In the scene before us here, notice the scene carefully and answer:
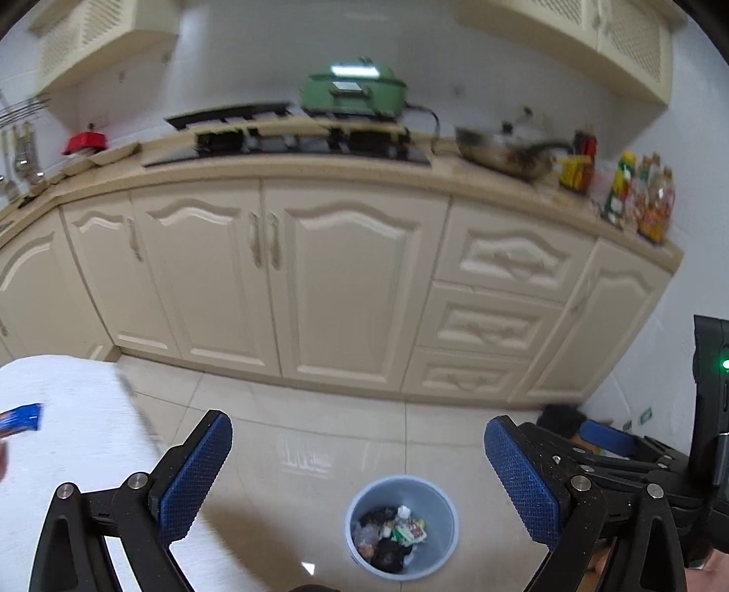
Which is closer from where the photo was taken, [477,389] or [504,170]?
[504,170]

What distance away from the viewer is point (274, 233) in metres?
0.71

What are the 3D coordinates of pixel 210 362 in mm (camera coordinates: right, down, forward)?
(-536, 222, 996)

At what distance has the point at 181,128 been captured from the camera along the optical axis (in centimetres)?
64.1

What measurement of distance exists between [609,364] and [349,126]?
3.758ft

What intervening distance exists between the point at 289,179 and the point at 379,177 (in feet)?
0.62

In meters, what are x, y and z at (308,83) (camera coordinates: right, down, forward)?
(-0.128, -0.513, 0.627)

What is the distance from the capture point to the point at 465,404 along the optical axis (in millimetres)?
1068

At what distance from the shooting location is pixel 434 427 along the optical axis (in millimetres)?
986

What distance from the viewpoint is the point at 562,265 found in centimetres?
70.4

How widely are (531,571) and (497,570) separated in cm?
12.4

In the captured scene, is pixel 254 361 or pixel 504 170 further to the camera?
pixel 254 361

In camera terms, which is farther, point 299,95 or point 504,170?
point 299,95

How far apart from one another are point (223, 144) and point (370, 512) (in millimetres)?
1039

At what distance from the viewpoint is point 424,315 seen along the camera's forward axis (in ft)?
2.73

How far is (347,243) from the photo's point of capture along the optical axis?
2.364ft

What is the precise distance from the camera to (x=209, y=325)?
0.89 m

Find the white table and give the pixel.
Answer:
(59,428)
